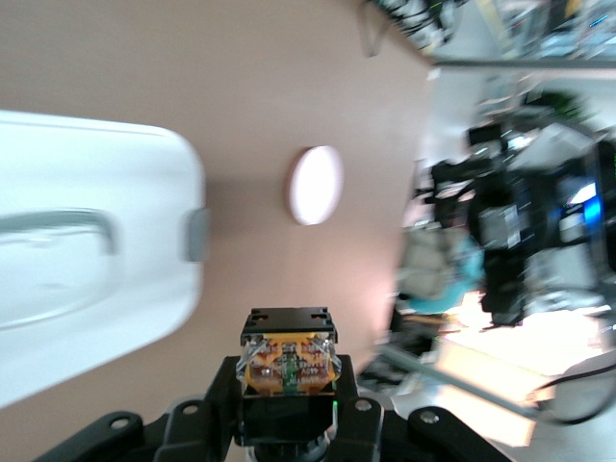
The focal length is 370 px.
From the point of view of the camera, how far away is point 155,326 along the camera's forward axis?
1.413ft

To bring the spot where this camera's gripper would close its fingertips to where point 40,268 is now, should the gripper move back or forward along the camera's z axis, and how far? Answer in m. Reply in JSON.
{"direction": "forward", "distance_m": 0.145}

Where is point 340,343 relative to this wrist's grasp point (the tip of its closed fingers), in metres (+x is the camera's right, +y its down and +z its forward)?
(0.108, 0.301, 1.092)

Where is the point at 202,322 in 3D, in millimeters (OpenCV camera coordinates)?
(-202, 163, 693)

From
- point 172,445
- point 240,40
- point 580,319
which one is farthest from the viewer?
point 240,40

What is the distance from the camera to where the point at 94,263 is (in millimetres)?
349

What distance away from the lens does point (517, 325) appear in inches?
13.52

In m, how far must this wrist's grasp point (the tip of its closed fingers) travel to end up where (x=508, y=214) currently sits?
0.257

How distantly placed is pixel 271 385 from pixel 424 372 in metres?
1.507

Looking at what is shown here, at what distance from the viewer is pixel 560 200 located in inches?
12.46

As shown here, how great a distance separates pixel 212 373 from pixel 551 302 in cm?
63.5

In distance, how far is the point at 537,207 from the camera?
12.69 inches

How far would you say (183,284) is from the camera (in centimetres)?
44.9

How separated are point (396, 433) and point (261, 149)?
651 millimetres

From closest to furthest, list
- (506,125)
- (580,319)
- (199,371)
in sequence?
(580,319) → (506,125) → (199,371)

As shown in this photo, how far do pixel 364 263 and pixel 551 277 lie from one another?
94.0 cm

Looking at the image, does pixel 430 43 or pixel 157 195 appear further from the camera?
pixel 430 43

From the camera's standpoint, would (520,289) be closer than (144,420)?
Yes

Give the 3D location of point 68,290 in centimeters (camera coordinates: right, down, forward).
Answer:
(-21.9, 5.0, 33.4)

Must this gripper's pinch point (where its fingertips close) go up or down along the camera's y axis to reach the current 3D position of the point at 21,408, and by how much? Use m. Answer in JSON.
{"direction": "down", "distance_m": 0.155}

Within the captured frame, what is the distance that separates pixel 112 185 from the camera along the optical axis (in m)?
0.347

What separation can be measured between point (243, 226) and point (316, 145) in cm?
27.4

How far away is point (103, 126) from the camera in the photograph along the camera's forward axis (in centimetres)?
33.2

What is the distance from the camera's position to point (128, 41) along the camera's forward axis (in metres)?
0.466

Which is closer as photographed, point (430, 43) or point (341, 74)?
point (341, 74)

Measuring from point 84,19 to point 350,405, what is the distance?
505 millimetres

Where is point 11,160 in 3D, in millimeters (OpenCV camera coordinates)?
(-223, -56, 275)
